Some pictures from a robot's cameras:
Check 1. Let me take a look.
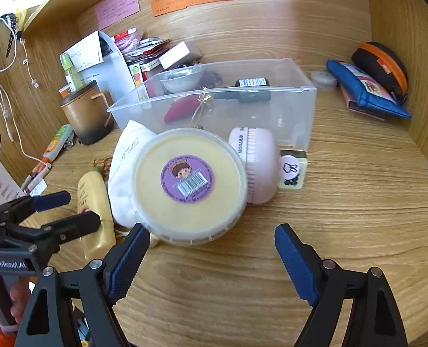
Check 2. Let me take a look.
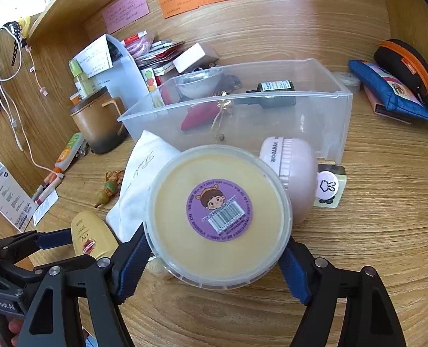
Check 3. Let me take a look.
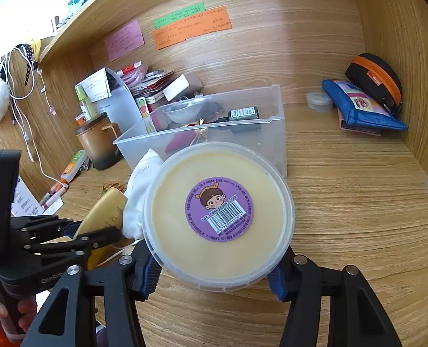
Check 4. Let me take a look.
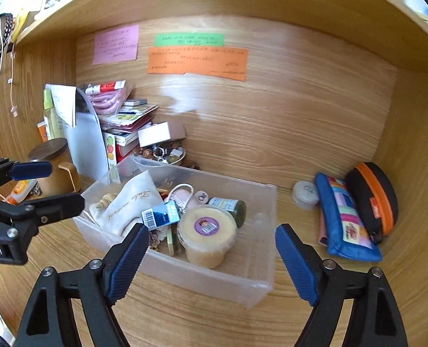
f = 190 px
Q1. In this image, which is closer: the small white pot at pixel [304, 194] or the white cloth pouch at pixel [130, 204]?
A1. That's the white cloth pouch.

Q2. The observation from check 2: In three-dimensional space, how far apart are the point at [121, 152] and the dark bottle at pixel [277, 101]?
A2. Around 27.0 cm.

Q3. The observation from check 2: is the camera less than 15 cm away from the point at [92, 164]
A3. no

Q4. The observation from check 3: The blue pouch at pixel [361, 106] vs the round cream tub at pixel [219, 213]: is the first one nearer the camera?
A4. no

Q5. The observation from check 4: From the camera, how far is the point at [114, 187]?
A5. Its depth is about 28.2 cm.

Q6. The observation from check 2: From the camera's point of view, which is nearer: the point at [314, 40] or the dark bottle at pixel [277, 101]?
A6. The nearer one is the dark bottle at pixel [277, 101].

